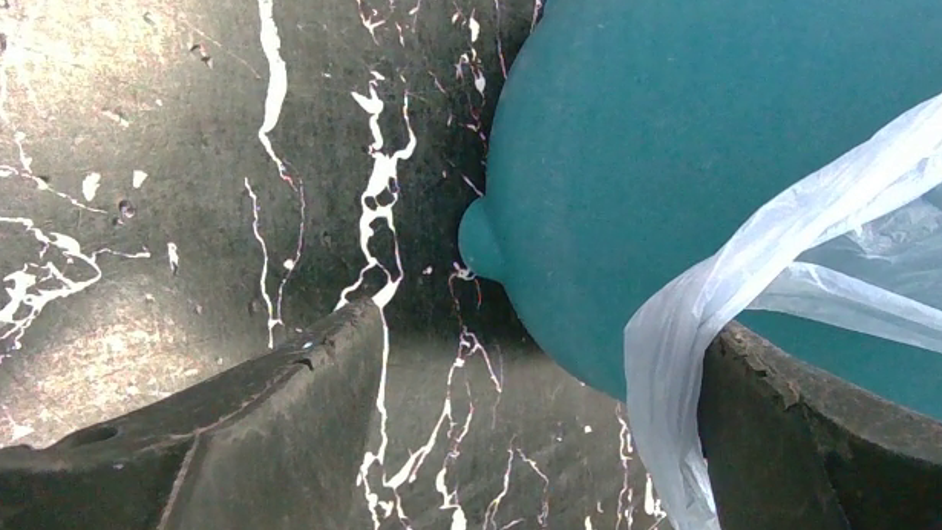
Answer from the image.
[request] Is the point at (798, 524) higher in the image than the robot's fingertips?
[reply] no
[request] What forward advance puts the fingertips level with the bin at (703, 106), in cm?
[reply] 6.9 cm
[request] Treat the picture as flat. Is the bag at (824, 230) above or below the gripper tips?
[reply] above
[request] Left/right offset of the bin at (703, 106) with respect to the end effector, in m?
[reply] right: 0.049 m
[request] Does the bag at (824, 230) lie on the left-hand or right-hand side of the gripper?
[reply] right
